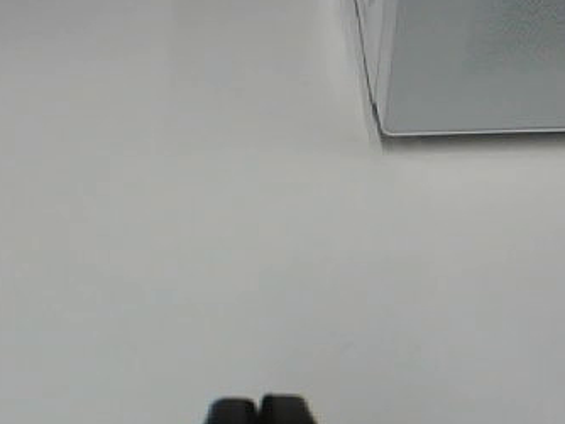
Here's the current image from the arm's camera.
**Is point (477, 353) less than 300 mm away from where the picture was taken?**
no

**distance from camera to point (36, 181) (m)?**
approx. 0.509 m

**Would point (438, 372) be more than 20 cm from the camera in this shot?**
yes

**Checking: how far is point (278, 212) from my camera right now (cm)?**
approx. 49.1 cm

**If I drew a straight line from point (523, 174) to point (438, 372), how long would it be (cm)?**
approx. 15.3 cm

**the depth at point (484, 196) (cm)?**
approx. 49.7 cm

